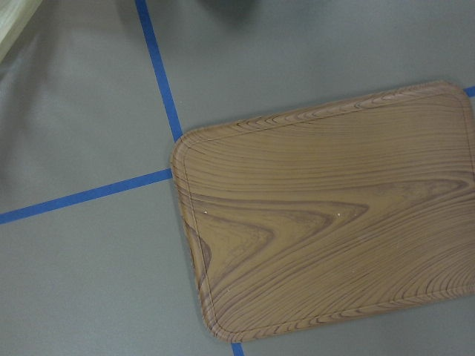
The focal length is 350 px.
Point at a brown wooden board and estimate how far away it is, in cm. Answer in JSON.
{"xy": [329, 213], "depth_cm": 33.9}
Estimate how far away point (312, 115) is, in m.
0.337
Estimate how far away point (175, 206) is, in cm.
34.8
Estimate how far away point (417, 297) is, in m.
0.347
